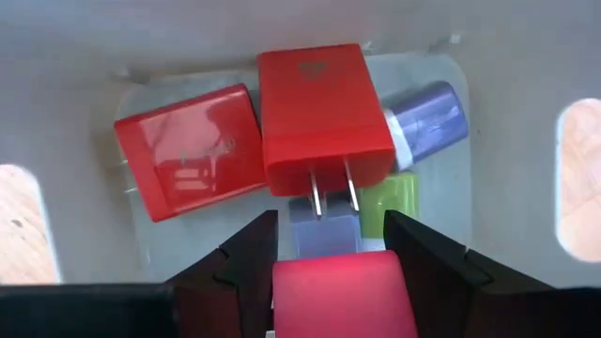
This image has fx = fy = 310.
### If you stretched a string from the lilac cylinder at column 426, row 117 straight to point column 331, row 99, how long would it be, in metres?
0.065 metres

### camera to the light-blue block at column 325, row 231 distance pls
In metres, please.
0.102 metres

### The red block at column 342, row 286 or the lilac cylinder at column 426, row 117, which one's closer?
the red block

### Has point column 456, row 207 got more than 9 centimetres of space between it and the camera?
yes

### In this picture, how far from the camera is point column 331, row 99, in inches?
4.3 inches

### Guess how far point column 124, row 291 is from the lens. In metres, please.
0.034 metres

